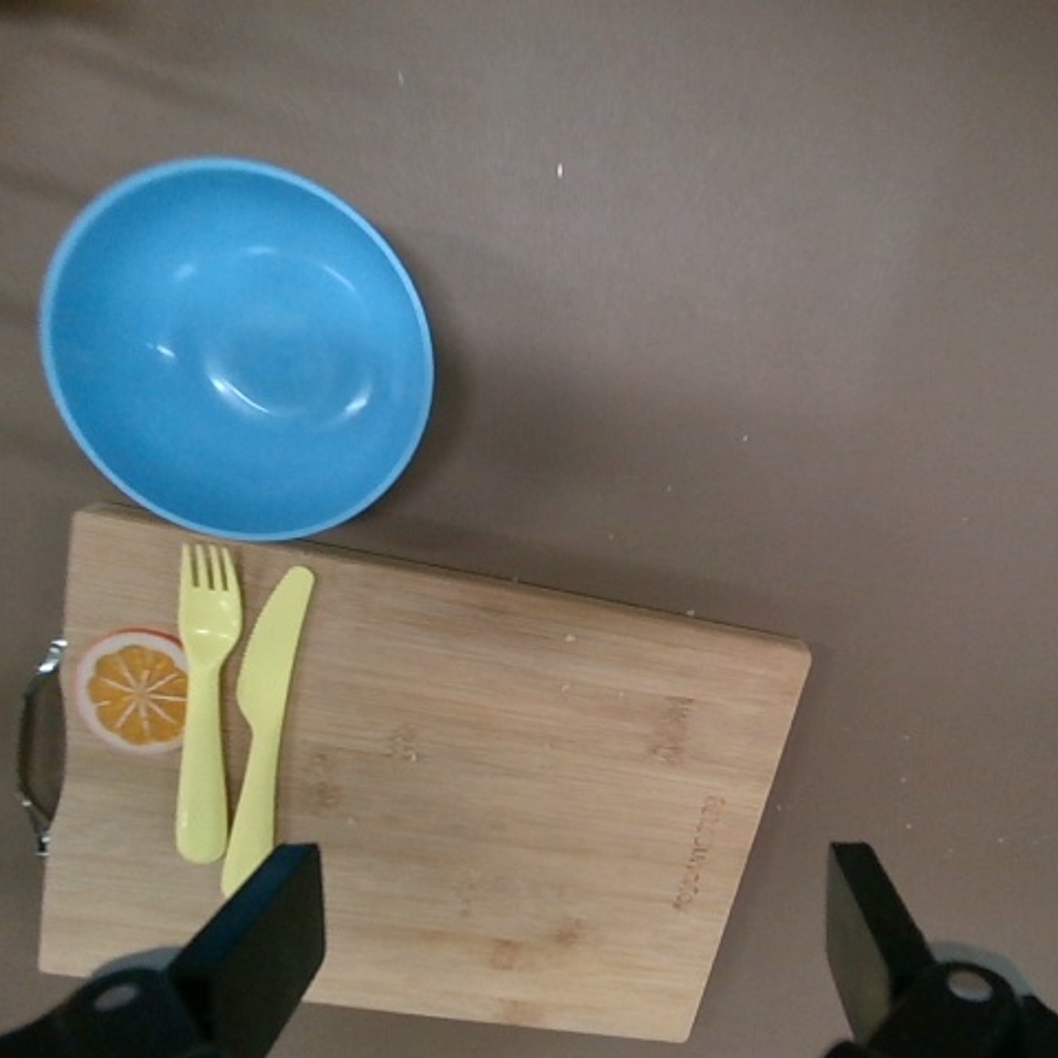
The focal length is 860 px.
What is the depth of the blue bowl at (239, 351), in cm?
31.4
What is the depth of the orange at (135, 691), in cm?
36.7
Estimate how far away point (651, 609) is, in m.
0.402
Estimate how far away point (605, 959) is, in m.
0.441
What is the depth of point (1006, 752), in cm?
44.6
